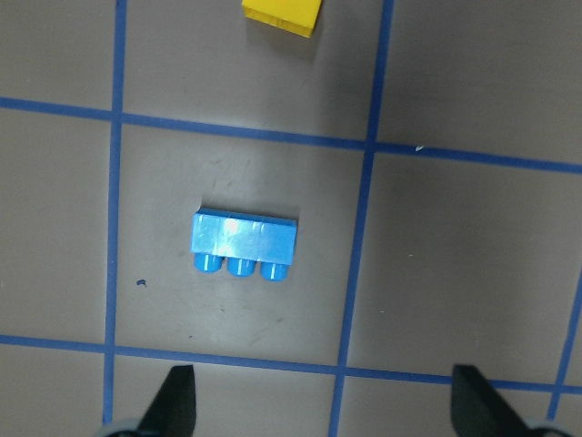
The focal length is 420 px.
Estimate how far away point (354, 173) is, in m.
0.412
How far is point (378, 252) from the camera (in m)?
0.427
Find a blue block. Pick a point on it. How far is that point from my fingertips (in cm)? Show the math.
Where the fingertips would meet: at (326, 371), depth ≈ 16.0 cm
Blue block: at (247, 238), depth ≈ 39.0 cm
Forward = object depth - fingertip depth = 39.0 - 16.0 = 23.0 cm
Right of the fingertips ≈ -5.5 cm
Down from the fingertips ≈ -4.0 cm
Distance = √(forward² + right² + down²) = √(23.0² + (-5.5)² + (-4.0)²) = 24.0 cm
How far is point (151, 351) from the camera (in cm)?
43.8
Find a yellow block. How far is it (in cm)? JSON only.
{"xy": [294, 15], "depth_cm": 35.5}
